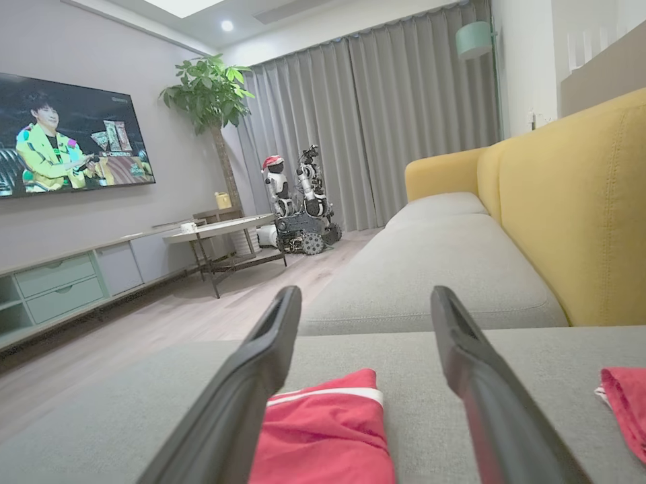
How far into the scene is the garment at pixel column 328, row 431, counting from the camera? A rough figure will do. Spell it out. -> twenty-six centimetres
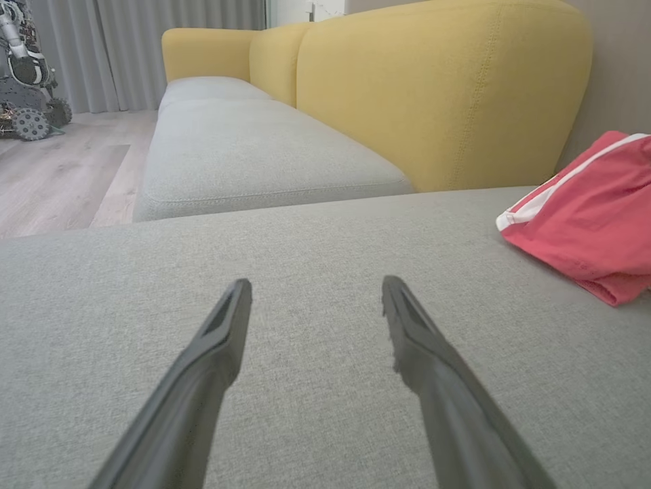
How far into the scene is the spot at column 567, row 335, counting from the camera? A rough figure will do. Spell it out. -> twenty-five centimetres
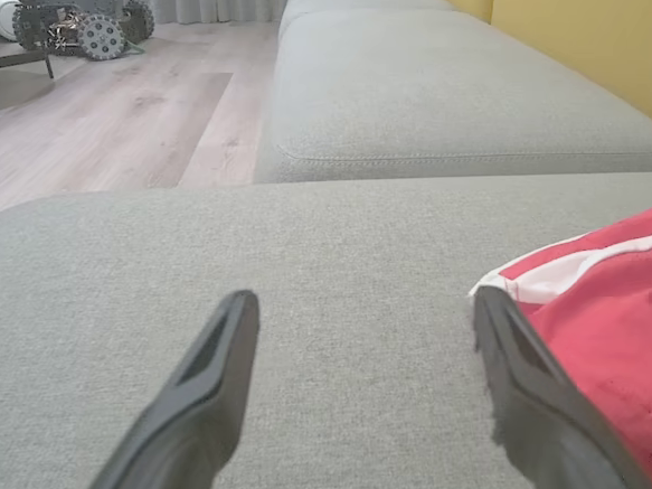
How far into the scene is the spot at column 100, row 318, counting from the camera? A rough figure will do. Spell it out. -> thirty-three centimetres
